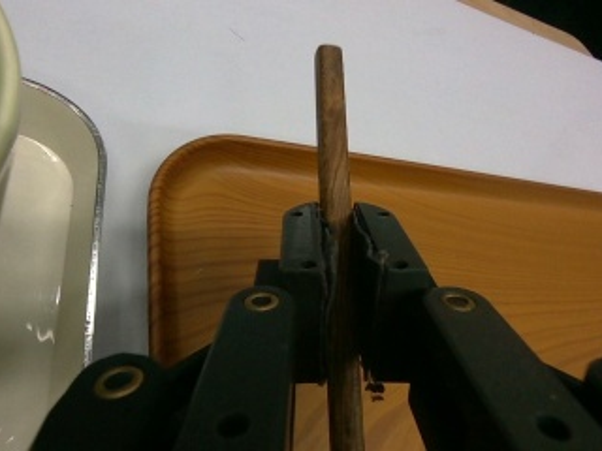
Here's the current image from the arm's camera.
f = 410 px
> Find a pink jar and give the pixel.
There isn't a pink jar in this view.
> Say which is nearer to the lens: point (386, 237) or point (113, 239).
Weighing point (386, 237) against point (113, 239) for camera distance, the nearer is point (386, 237).
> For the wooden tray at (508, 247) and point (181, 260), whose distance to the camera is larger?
Between point (181, 260) and the wooden tray at (508, 247), the one that lies farther from the camera is the wooden tray at (508, 247).
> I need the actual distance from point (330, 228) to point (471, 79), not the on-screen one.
distance from point (330, 228) to point (471, 79) is roughly 25.7 cm
